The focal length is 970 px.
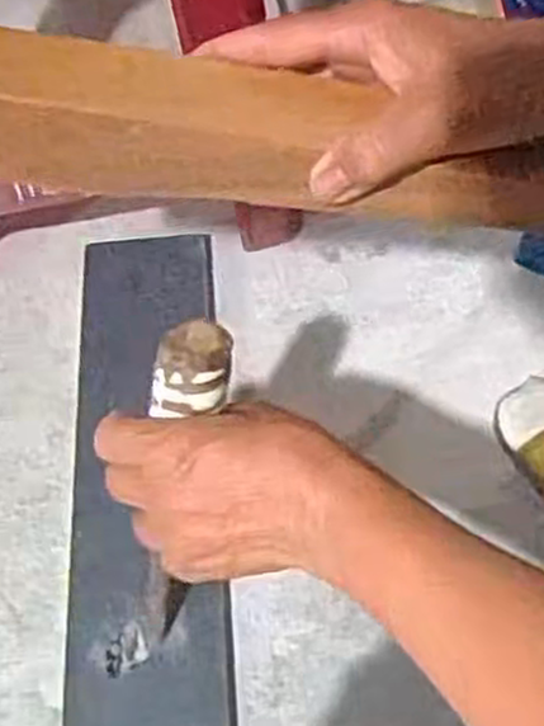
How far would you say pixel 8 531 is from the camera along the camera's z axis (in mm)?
632

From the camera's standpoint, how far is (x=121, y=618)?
0.594 meters

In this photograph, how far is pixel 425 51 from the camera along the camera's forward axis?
348 mm

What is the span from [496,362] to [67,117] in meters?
0.431

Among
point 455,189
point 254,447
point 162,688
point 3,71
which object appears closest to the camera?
point 3,71

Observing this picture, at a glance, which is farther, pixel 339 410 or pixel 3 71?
pixel 339 410

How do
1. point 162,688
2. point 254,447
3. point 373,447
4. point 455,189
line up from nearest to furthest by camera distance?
point 455,189
point 254,447
point 162,688
point 373,447

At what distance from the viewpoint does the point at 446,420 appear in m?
0.667

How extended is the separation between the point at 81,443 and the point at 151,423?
23.9cm

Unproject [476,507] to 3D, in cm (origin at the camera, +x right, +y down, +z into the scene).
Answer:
(12.7, 8.9, 62.7)

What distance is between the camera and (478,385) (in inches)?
26.78

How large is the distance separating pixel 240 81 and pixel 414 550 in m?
0.186

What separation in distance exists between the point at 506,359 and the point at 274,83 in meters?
0.372

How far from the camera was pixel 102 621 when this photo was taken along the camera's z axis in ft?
1.960

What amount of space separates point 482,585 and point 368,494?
6.1 cm

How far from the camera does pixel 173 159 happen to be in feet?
1.149

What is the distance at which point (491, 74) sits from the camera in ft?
1.133

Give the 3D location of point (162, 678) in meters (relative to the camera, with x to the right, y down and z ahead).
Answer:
(-0.064, 0.182, 0.574)

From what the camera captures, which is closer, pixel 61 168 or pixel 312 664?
pixel 61 168

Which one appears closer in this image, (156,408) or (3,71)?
(3,71)

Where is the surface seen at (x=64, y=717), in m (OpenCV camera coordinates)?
(-0.120, 0.203, 0.569)

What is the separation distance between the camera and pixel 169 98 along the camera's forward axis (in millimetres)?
349

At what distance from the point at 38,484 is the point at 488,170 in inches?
15.78
